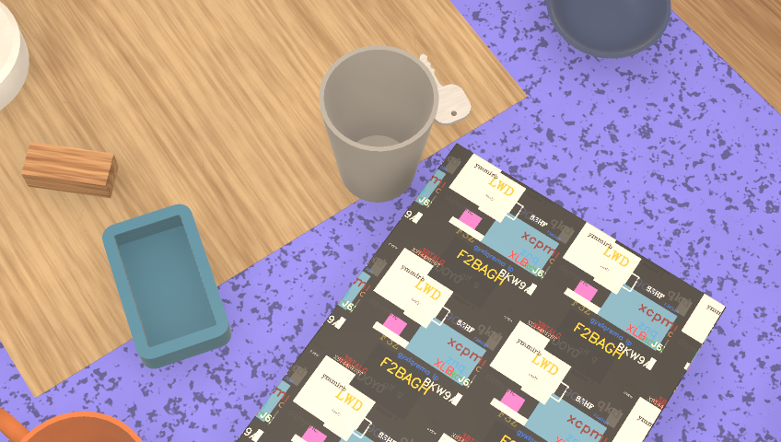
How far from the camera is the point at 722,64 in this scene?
3.156 ft

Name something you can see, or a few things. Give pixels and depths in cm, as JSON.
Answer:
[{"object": "key", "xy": [448, 100], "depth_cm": 94.2}, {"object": "block", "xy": [70, 169], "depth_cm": 89.8}]

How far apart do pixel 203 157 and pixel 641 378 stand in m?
0.327

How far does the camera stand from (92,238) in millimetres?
901

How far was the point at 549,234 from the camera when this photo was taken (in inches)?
33.40

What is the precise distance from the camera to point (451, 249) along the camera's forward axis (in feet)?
2.767

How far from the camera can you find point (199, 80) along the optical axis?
3.113ft

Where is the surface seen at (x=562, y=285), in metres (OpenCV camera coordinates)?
(0.105, 0.040, 0.835)

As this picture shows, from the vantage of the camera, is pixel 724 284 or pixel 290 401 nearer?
pixel 290 401

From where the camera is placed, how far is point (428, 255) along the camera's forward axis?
84.1 cm

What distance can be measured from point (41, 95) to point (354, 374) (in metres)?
0.311

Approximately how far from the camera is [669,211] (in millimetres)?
917

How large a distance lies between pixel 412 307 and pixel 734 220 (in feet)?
0.786

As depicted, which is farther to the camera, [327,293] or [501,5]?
[501,5]

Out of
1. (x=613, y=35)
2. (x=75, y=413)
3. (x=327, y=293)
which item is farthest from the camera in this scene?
(x=613, y=35)

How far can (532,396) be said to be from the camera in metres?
0.807

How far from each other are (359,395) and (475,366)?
0.234ft

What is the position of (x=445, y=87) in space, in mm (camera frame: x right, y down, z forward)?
(38, -92, 946)
